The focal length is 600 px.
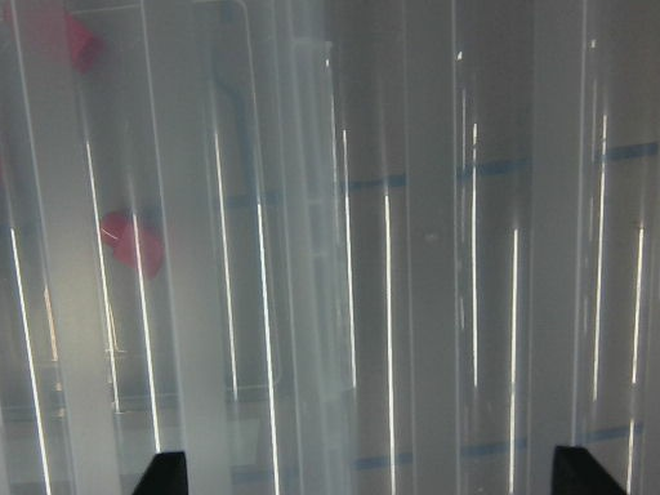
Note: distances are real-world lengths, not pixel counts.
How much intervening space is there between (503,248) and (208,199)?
151 mm

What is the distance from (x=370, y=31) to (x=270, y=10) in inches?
1.93

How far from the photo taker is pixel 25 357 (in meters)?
0.314

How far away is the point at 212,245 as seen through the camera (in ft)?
0.998

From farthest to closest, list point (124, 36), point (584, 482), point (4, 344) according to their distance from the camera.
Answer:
point (4, 344) → point (124, 36) → point (584, 482)

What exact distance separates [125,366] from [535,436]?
223mm

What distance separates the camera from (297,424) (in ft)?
1.059

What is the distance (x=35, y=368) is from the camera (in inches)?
12.42

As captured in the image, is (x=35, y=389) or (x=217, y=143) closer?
(x=217, y=143)

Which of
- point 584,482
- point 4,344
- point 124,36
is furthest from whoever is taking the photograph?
point 4,344

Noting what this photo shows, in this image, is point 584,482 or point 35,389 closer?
point 584,482

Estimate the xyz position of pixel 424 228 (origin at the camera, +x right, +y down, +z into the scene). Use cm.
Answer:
(4.8, -0.9, 30.2)

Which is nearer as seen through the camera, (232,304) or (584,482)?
(584,482)

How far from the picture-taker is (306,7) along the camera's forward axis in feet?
0.929

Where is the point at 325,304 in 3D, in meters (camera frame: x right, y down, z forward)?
(-0.002, 0.030, 0.310)

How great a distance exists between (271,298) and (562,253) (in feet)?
0.494

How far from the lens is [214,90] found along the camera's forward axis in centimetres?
29.0

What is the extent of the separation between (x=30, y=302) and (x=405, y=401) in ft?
0.667

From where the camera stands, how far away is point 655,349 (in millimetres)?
313

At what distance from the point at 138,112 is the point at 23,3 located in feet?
0.240

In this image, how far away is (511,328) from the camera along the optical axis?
12.25 inches

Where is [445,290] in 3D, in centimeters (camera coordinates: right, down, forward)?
(5.9, 2.2, 30.7)

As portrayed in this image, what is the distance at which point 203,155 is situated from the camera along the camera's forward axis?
29.6 centimetres
